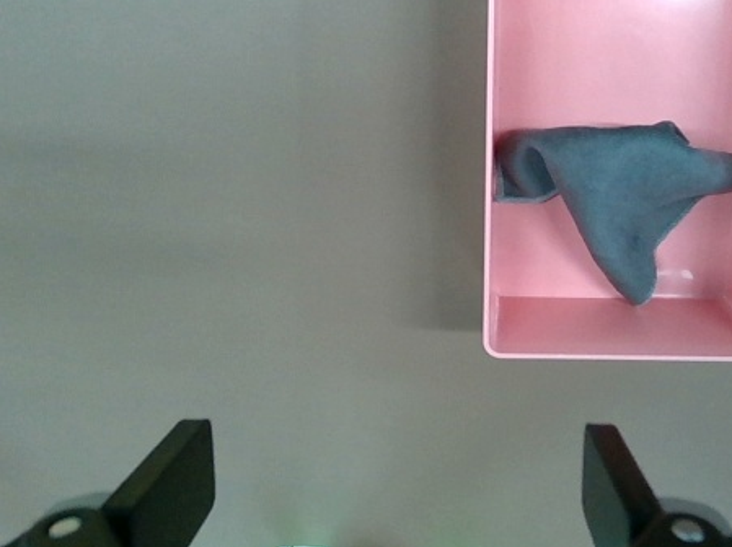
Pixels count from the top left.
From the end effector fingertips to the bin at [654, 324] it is 17 inches.
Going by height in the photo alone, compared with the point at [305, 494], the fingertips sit higher.
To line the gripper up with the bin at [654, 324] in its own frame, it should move 8 inches right and 3 inches down.
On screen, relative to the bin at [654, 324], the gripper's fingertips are lower.
